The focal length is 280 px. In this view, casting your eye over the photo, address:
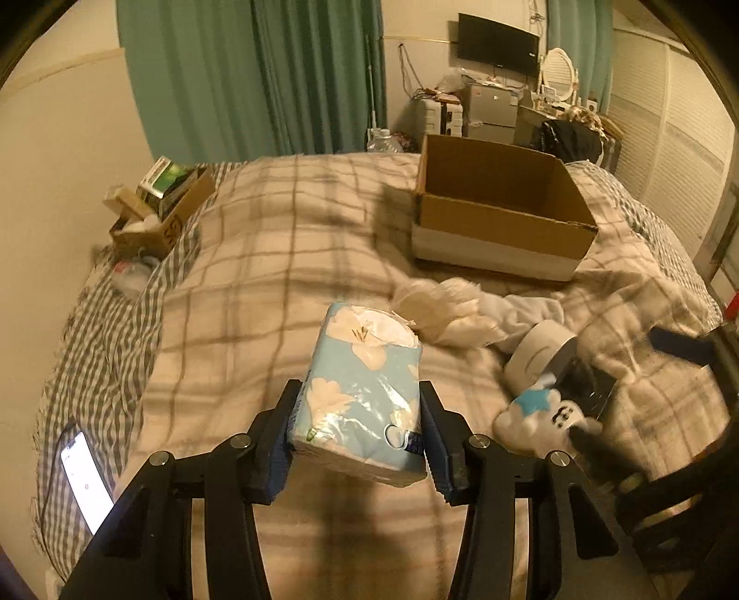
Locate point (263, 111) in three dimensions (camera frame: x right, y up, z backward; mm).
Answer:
(-713, 1526, -1616)

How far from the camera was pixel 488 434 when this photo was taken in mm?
159

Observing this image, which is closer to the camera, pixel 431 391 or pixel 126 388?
pixel 431 391

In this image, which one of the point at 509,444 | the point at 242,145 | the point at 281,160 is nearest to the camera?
the point at 509,444

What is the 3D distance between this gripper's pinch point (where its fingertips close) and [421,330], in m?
0.100

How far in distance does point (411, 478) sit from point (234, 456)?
61 mm

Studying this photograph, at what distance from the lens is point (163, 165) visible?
1.345 feet

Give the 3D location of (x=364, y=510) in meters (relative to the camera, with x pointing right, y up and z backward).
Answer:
(0.003, -0.092, -0.112)

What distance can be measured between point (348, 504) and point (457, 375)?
11.9 cm

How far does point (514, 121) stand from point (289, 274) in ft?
7.334

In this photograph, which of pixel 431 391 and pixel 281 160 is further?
pixel 281 160

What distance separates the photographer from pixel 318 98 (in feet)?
5.665

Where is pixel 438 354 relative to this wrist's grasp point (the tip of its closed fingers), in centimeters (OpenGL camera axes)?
(6.0, 0.6, -7.5)

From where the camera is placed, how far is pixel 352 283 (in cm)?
24.8

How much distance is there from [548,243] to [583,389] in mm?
166

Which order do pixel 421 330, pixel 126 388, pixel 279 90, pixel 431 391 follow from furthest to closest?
pixel 279 90 > pixel 126 388 > pixel 421 330 > pixel 431 391

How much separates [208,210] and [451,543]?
39.5 cm

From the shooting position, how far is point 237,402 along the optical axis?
169 mm

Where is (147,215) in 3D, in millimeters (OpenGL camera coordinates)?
(-384, 184, -386)

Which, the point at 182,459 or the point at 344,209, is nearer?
the point at 182,459

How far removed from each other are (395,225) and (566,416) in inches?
12.14

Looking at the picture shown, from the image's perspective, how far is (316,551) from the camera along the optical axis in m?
0.095

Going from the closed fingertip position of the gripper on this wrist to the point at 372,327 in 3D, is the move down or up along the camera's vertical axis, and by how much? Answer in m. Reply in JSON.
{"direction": "up", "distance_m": 0.030}

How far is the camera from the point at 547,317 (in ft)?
0.737

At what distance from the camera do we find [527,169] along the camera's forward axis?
1.129 feet

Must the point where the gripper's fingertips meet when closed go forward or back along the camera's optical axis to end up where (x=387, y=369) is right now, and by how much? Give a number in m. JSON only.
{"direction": "back", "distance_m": 0.022}

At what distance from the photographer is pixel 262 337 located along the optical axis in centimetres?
21.6
